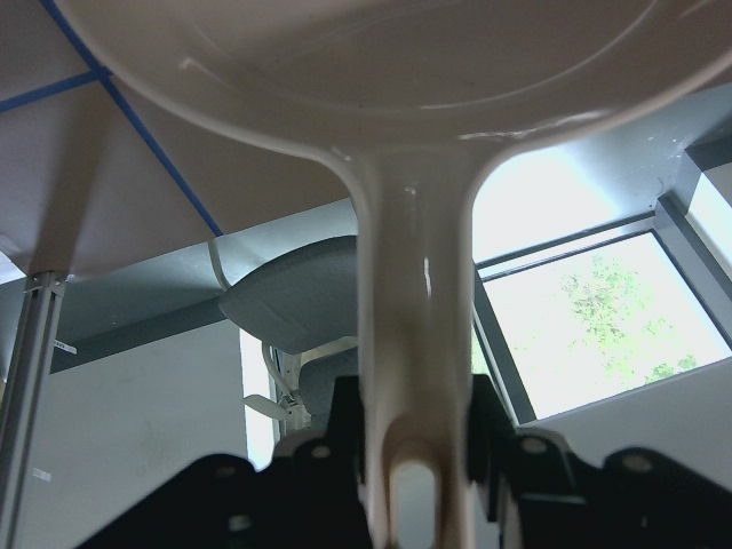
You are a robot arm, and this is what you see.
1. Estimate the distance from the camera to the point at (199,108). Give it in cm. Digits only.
15.1
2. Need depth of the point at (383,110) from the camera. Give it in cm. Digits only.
19.1
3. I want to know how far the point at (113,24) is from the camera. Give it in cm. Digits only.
15.1
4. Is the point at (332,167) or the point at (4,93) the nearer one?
point at (332,167)
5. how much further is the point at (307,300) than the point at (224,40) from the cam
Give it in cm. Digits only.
132.3
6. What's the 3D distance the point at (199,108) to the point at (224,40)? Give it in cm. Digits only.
4.9
